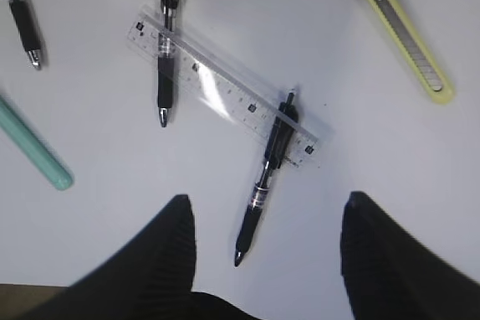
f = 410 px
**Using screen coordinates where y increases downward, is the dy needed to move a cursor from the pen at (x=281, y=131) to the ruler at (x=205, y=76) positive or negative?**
negative

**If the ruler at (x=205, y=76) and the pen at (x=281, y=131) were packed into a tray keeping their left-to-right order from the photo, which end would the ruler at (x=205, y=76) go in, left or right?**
left

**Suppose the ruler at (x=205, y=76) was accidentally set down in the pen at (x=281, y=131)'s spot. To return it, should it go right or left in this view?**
left

